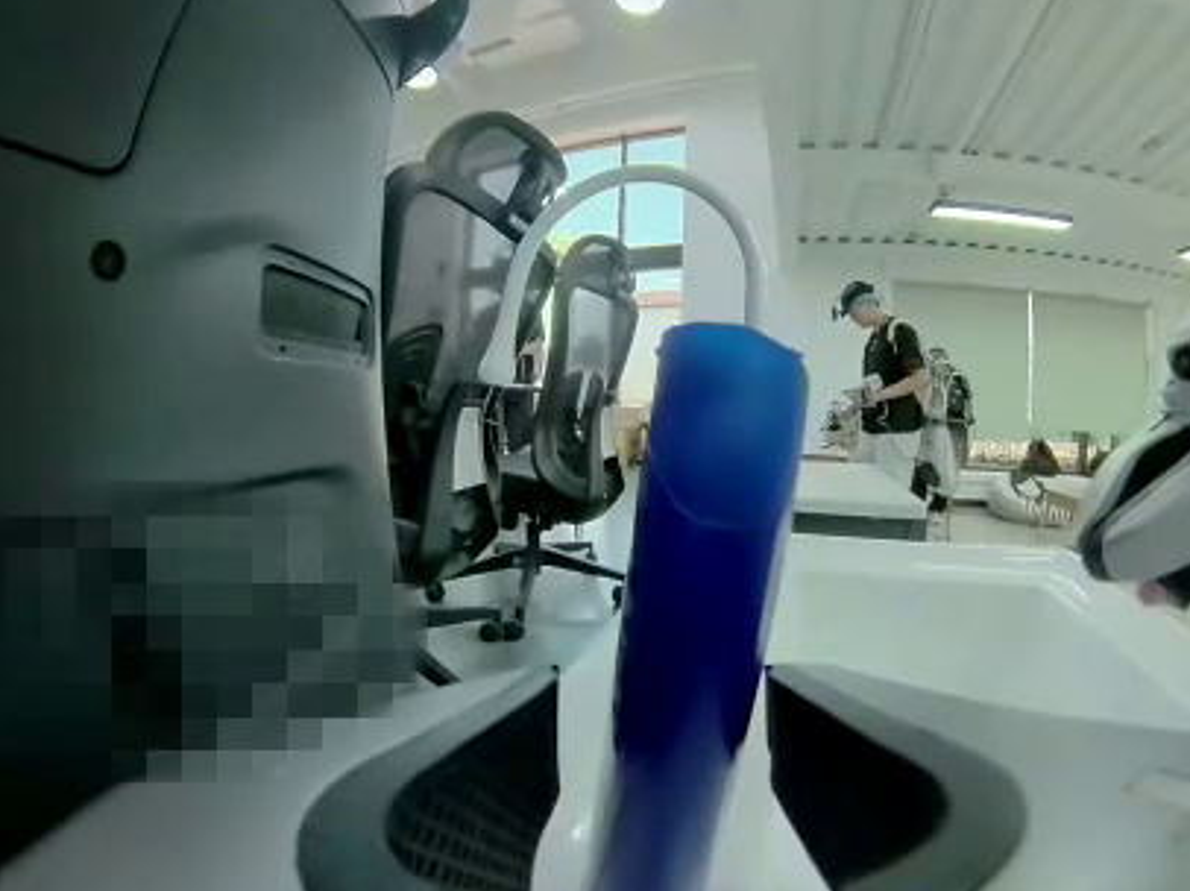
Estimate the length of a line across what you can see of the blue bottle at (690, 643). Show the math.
Physical size: about 2.9 cm
Endpoints: (621, 634), (763, 654)
Size in pixels = sqrt((763 - 621)^2 + (654 - 634)^2) = 143 px
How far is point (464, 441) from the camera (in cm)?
79.4
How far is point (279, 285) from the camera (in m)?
0.193
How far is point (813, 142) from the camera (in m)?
2.748
